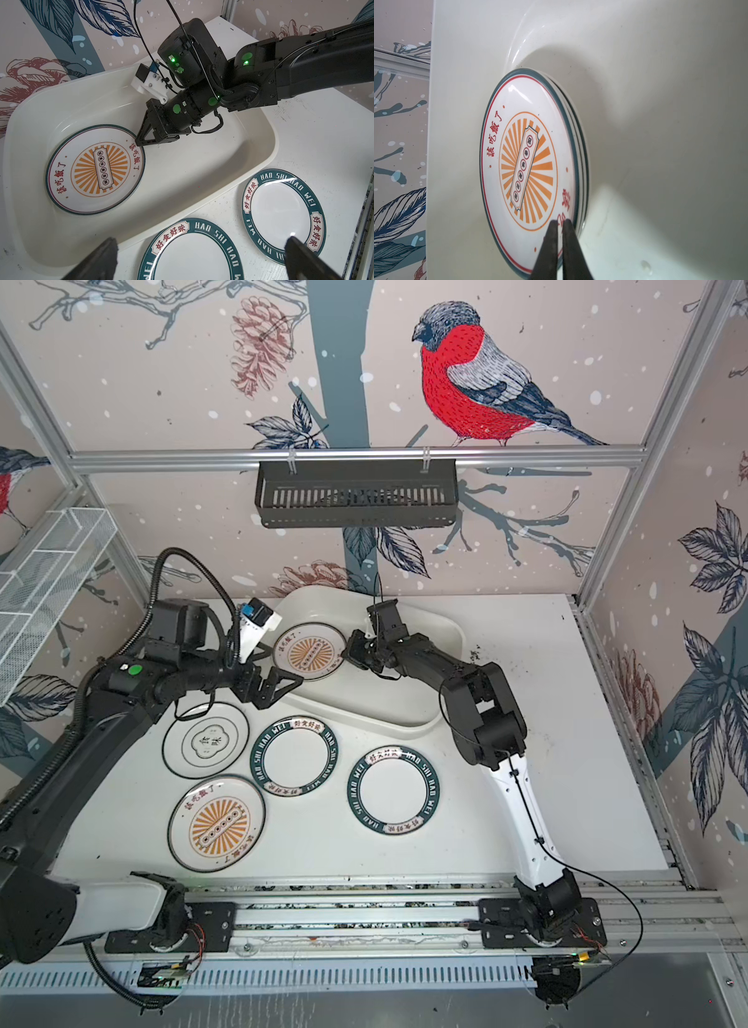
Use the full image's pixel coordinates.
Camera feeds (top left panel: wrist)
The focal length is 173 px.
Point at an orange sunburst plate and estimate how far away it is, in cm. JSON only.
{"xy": [94, 169], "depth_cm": 35.1}
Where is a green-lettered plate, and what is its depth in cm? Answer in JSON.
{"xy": [189, 267], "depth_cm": 30.7}
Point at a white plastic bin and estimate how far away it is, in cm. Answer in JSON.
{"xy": [196, 167], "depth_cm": 39.7}
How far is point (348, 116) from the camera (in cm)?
53.8
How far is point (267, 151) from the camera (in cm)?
36.6
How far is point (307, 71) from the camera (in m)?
0.20
